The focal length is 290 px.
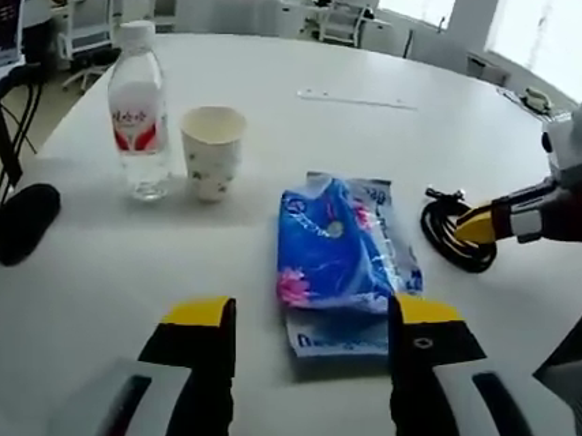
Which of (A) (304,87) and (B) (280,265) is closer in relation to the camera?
(B) (280,265)

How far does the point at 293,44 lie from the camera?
0.878 metres

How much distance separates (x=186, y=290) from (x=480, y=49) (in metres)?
3.196

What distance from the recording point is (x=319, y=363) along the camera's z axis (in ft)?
0.633

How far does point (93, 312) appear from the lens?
18.2 cm

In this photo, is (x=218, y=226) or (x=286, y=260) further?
(x=218, y=226)

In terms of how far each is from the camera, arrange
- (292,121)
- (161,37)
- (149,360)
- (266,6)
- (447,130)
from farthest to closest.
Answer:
(266,6), (161,37), (447,130), (292,121), (149,360)

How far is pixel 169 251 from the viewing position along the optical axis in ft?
0.790

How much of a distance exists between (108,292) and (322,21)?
343.7 centimetres

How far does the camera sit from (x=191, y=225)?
0.265 m

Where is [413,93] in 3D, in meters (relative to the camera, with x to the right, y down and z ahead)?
(0.337, -0.336, 0.686)

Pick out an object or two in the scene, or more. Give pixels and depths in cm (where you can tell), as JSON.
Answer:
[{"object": "water bottle", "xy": [138, 128]}, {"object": "paper cup", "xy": [211, 151], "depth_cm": 23.7}, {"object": "white round table", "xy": [318, 128], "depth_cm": 44.0}, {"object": "coiled black cable", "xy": [451, 232]}, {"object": "blue tissue pack", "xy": [338, 258], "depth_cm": 23.1}, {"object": "black mouse", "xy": [27, 220]}]

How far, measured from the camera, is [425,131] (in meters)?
0.512

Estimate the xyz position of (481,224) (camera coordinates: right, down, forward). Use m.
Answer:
(0.187, 0.013, 0.240)

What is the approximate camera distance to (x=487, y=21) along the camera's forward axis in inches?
72.76

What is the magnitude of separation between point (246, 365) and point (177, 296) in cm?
7.6

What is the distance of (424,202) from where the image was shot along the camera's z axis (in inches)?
13.57

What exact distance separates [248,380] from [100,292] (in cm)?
13.7
